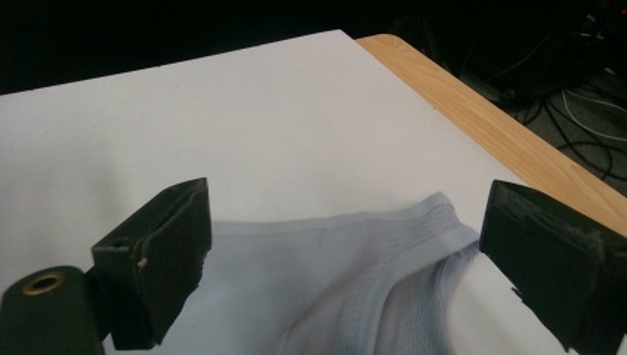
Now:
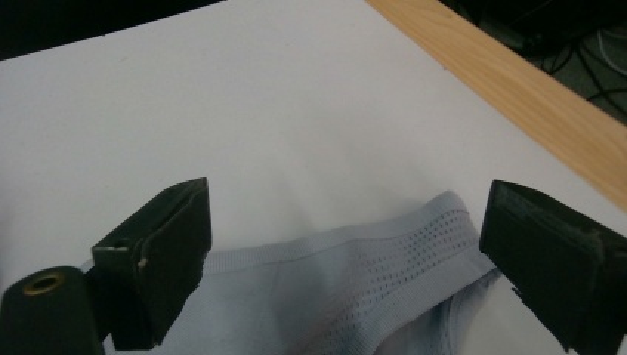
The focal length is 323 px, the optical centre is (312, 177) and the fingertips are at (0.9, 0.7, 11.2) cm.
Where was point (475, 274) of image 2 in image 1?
[459, 245]
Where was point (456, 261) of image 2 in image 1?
[445, 237]
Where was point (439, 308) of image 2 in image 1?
[433, 273]
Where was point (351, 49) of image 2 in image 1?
[358, 89]
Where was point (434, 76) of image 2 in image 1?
[425, 113]
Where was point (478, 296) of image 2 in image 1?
[461, 268]
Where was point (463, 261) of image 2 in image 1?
[450, 237]
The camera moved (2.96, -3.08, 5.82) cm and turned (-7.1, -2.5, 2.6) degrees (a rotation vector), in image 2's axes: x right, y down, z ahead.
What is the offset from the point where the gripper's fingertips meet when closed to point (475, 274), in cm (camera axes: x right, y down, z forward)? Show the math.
Match in image 1: (459, 245)
Lens distortion: small
With the camera's turn undone = (459, 245) rotated by (7.1, 2.5, -2.6) degrees = (476, 198)
Parallax in y = 198 - 274 = -76 px
Pixels from centre = 198 - 177 = 21 px
Depth = (focal length * move down - pixels from centre * move ahead) / parallax = (323 * (-3.08) - 21 * 5.82) / (-76) = (-994.84 - 122.22) / (-76) = -1117.06 / (-76) = 14.7 cm
Right of the camera = (x - centre x) * depth / focal length = (475 - 312) * 14.7 / 323 = 7.4 cm
Down from the camera = (y - centre y) * depth / focal length = (274 - 177) * 14.7 / 323 = 4.4 cm
Offset = (right, down, depth) - fingertips = (7.4, 4.4, 14.7) - (0.9, 0.7, 11.2) = (6.5, 3.7, 3.5) cm
Between the fingers? no
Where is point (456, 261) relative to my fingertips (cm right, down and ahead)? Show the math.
Match in image 1: (445, 237)
Lens distortion: small
With the camera's turn undone = (445, 237) rotated by (7.1, 2.5, -2.6) degrees = (461, 191)
Parallax in y = 191 - 261 = -70 px
Pixels from centre = 191 - 177 = 14 px
Depth = (focal length * move down - pixels from centre * move ahead) / parallax = (323 * (-3.08) - 14 * 5.82) / (-70) = (-994.84 - 81.48) / (-70) = -1076.32 / (-70) = 15.4 cm
Right of the camera = (x - centre x) * depth / focal length = (456 - 312) * 15.4 / 323 = 6.9 cm
Down from the camera = (y - centre y) * depth / focal length = (261 - 177) * 15.4 / 323 = 4.0 cm
Offset = (right, down, depth) - fingertips = (6.9, 4.0, 15.4) - (0.9, 0.7, 11.2) = (6.0, 3.3, 4.2) cm
Between the fingers? no
